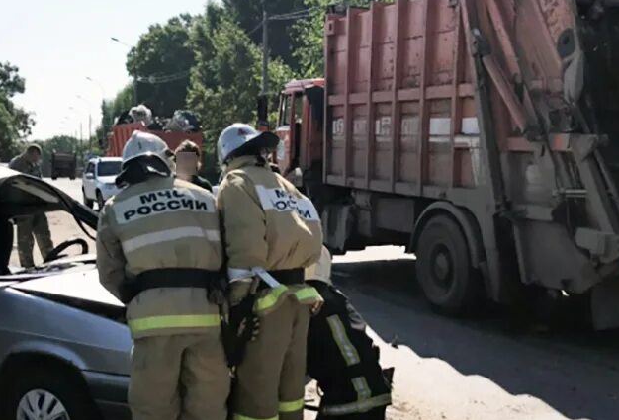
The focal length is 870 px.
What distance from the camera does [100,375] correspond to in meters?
4.07

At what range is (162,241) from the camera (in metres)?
3.81

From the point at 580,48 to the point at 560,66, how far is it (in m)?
0.23

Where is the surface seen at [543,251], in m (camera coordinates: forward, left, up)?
(7.15, -1.93, -0.34)

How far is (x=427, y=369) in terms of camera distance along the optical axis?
656 centimetres

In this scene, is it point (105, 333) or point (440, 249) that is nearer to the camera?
point (105, 333)

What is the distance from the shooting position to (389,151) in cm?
932

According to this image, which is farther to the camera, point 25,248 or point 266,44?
point 266,44

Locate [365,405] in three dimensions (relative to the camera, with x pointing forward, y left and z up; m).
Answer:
(4.15, -0.27, -0.94)

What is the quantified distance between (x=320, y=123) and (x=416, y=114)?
103 inches

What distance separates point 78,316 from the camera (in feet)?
13.8

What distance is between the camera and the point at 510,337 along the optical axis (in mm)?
7541

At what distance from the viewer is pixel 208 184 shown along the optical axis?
21.8 ft

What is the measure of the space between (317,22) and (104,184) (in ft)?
42.8

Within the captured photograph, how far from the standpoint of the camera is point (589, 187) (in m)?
6.54

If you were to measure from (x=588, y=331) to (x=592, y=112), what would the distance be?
2.14 m

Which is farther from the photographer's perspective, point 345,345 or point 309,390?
point 309,390

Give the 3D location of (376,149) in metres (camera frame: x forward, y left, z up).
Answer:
(9.67, -0.74, 0.67)

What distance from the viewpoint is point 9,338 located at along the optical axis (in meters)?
4.32

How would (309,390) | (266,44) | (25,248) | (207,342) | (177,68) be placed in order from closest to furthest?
(207,342) < (309,390) < (25,248) < (266,44) < (177,68)

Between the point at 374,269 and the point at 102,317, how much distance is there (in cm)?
731

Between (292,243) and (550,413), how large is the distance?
95.7 inches

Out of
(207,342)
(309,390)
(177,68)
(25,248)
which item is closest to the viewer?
(207,342)
